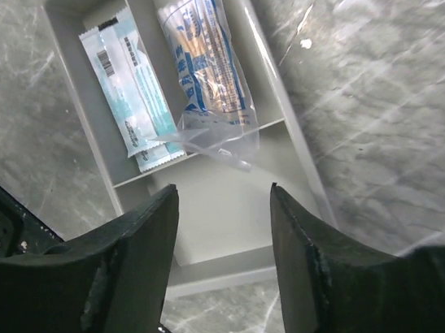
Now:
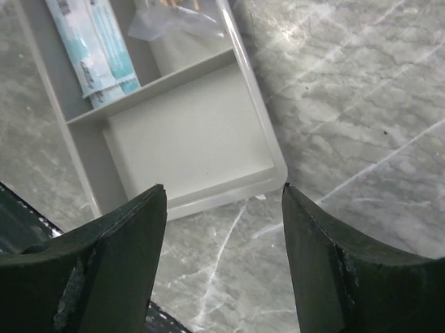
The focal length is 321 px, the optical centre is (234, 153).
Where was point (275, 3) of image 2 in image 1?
[324, 60]
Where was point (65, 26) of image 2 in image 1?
[109, 86]
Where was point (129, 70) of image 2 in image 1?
[173, 130]
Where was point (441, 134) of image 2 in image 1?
out of view
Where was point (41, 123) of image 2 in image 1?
[87, 175]
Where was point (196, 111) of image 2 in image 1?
[241, 170]
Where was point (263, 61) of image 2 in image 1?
[312, 120]
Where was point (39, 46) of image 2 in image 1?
[85, 110]
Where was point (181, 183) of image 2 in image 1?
[226, 241]
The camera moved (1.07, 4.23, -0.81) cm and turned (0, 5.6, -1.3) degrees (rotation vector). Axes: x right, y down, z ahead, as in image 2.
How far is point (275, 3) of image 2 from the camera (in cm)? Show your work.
Match in image 1: (324, 60)
Lens distortion: small
Without the rotation = (324, 60) rotated by (0, -5.6, 1.3) degrees = (293, 64)
Parallax in y = 64 − 3 = 61 px
Pixels from centre = 64 − 153 = -89 px
Depth = (focal length × move down − pixels from centre × move ahead) ÷ parallax = (321 × 4.23 − (-89) × (-0.81)) ÷ 61 = (1357.83 − 72.09) ÷ 61 = 1285.74 ÷ 61 = 21.1 cm
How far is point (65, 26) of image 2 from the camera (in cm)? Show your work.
Match in image 1: (109, 86)
Lens distortion: small
Without the rotation = (109, 86) rotated by (0, -5.6, 1.3) degrees = (73, 80)
Parallax in y = 80 − 26 = 54 px
Pixels from centre = 80 − 153 = -73 px
Depth = (focal length × move down − pixels from centre × move ahead) ÷ parallax = (321 × 4.23 − (-73) × (-0.81)) ÷ 54 = (1357.83 − 59.13) ÷ 54 = 1298.7 ÷ 54 = 24.1 cm
